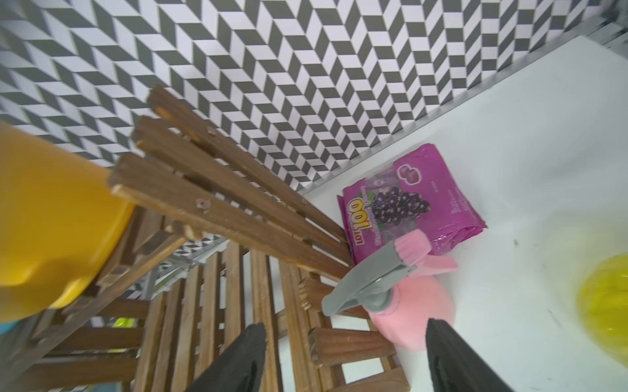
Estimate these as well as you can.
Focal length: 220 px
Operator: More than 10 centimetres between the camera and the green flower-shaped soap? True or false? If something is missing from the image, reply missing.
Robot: missing
Operator: Point to a pink spray bottle. If something is missing from the image, reply missing.
Robot: <418, 315>
Operator: What's the z-distance of the surface at <402, 72> from the camera? Use a full sentence.
Robot: The camera is separated from the surface at <402, 72> by 34.6 centimetres.
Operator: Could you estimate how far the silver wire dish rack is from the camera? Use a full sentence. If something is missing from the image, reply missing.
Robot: missing
